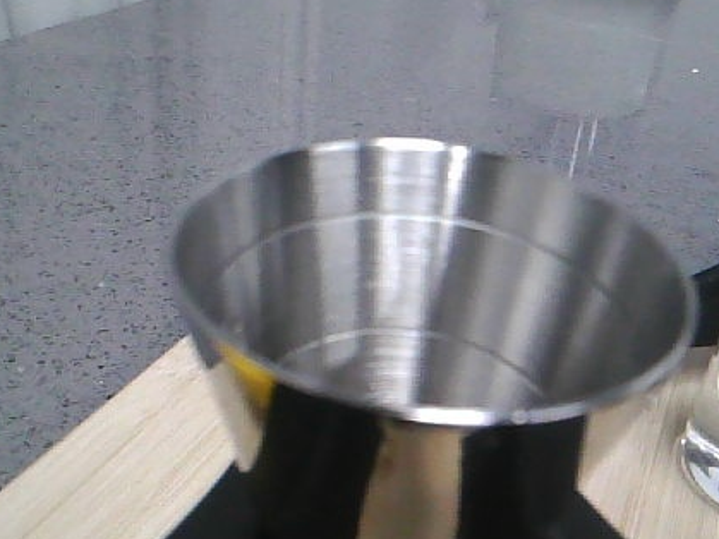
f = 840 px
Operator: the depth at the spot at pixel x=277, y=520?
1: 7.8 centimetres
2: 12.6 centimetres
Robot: 1: 7.8 centimetres
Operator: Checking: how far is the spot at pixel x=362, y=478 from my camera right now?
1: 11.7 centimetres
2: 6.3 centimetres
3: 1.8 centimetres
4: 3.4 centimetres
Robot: 2: 6.3 centimetres
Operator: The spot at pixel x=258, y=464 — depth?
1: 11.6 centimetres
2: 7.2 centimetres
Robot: 2: 7.2 centimetres
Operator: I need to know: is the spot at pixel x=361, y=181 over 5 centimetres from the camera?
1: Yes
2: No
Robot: 1: Yes
